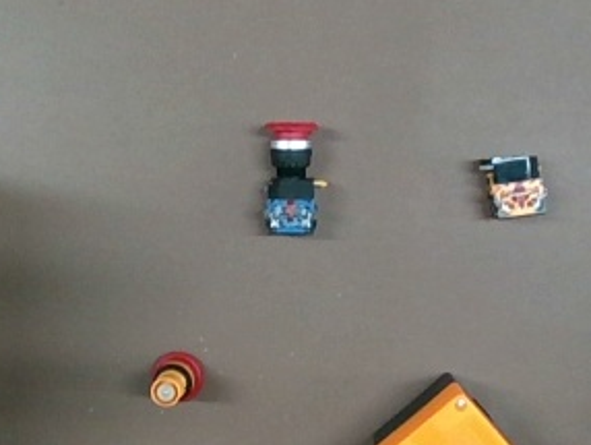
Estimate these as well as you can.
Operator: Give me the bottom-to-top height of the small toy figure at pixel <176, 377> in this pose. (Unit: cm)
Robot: 4.5 centimeters
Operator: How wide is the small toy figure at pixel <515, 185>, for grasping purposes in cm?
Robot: 3.6 centimeters
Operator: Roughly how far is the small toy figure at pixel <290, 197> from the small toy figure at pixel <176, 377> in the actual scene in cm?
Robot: 15.0 centimeters
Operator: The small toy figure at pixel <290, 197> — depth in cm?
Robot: 55.6 centimeters
